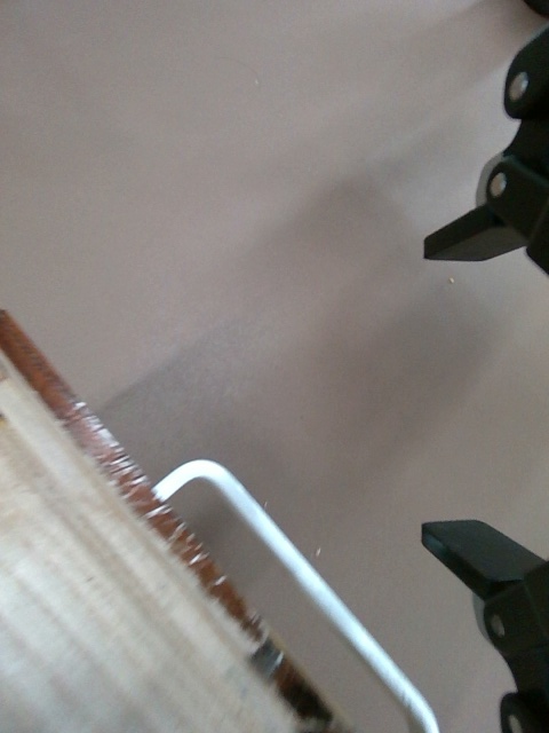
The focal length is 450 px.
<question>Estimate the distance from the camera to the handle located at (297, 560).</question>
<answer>338 mm.</answer>
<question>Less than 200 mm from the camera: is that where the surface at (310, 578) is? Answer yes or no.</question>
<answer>No.</answer>
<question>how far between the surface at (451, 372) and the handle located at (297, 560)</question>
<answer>237 mm.</answer>
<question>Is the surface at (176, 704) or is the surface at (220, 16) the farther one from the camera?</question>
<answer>The surface at (220, 16).</answer>
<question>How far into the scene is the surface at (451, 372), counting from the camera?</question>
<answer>444 mm.</answer>
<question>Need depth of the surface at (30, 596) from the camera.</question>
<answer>192 mm.</answer>
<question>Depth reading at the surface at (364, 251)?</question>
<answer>456 mm.</answer>
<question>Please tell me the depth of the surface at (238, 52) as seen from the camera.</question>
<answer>488 mm.</answer>
